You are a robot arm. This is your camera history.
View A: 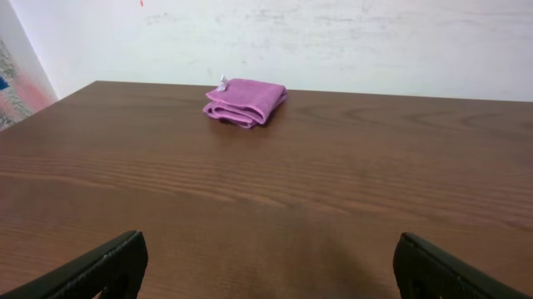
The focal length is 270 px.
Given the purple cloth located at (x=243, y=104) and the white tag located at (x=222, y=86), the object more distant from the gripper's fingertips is the white tag.
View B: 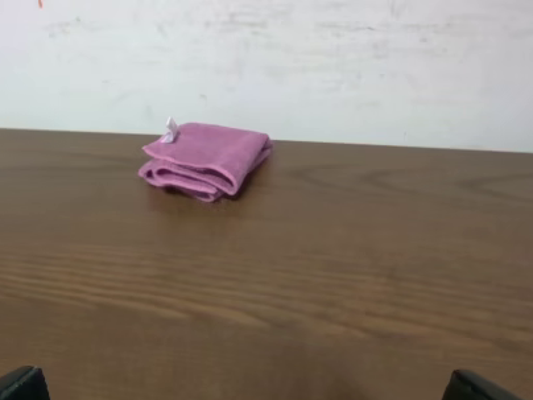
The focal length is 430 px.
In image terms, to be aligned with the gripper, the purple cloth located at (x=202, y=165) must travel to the right.
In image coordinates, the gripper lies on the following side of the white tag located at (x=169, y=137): right.
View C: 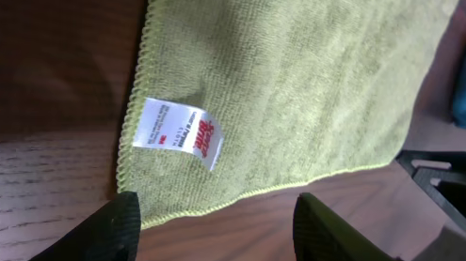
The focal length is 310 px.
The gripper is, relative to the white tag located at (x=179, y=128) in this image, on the right.
